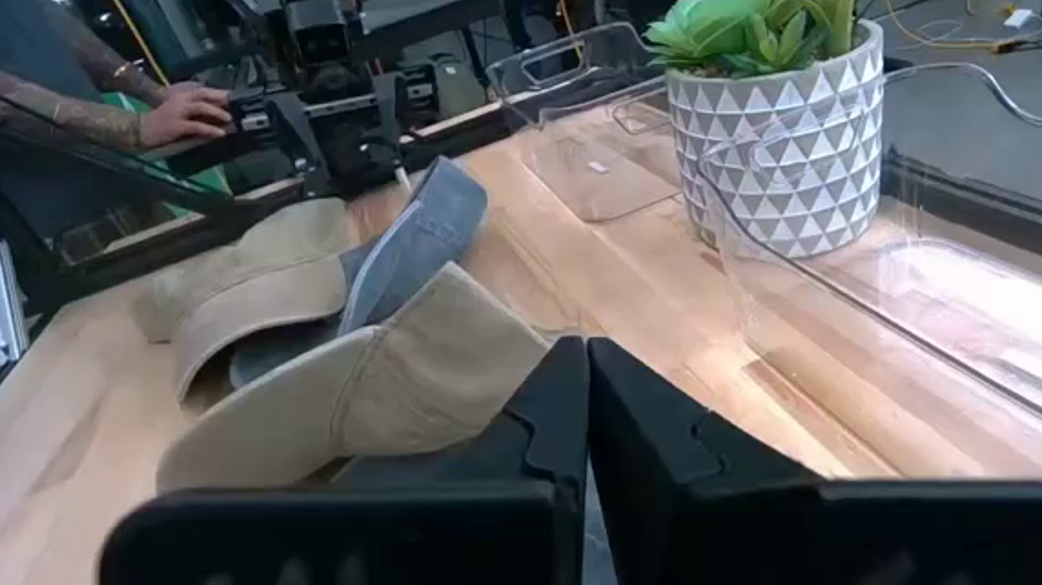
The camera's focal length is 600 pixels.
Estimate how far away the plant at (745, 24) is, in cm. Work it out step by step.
Actual size ≈ 9.3 cm
Edge pixels: (649, 39), (806, 16)
Apparent size = √((806 - 649)² + (39 - 16)²) = 159 px
Depth = focal length · actual size / apparent size = 600 · 9.3 / 159 = 35.1 cm
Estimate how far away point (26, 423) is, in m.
0.470
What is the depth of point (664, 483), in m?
0.063
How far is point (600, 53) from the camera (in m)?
0.558
